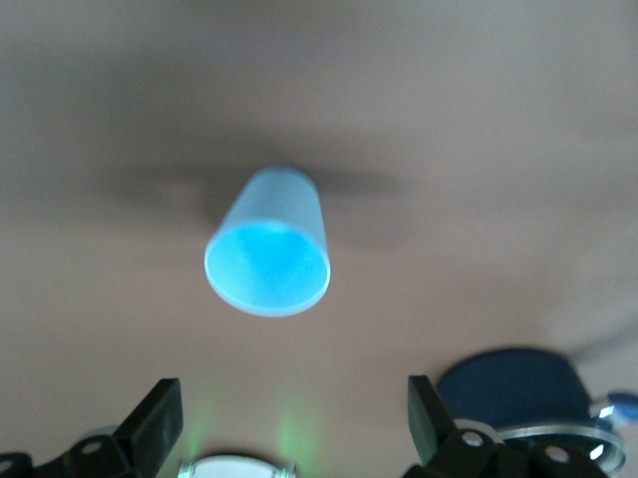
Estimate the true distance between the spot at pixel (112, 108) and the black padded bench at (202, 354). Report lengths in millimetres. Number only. No black padded bench in this image
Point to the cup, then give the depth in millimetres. (266, 254), 304 mm
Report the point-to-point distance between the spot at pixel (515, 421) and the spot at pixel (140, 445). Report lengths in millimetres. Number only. 341
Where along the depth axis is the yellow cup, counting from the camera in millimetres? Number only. Not found
